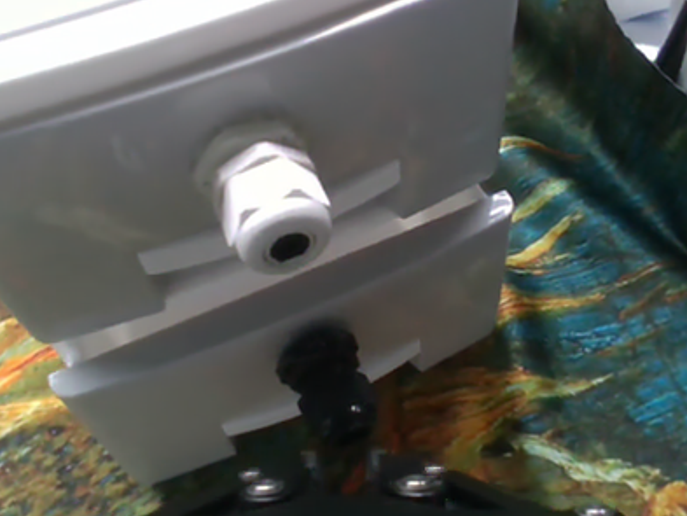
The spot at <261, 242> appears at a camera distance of 196 millimeters.
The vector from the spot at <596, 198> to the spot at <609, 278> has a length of 48 millimeters.
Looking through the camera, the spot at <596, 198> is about 406 millimeters away.
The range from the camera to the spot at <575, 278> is 383 millimeters.
